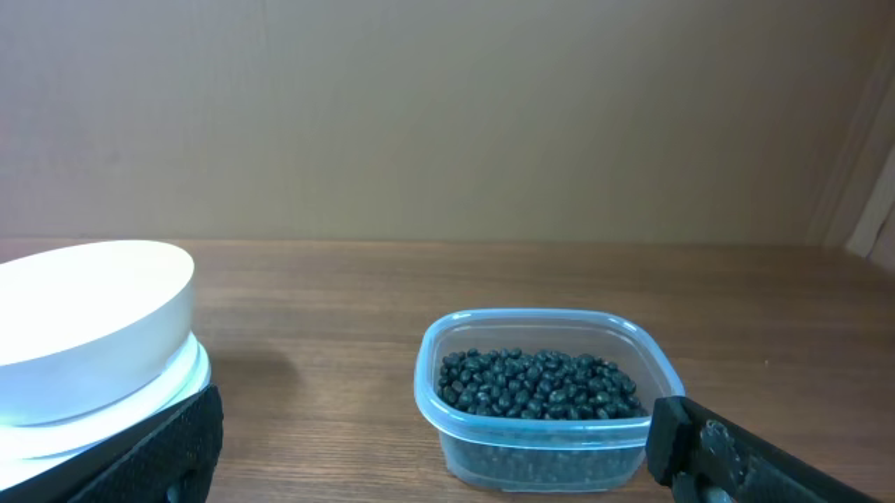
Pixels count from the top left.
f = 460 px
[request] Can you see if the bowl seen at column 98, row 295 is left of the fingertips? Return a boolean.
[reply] true
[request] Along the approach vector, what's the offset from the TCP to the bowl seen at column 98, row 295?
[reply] approx. 10.2 inches
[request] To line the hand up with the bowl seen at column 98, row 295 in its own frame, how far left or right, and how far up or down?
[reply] left by 11.6 inches / down by 4.8 inches
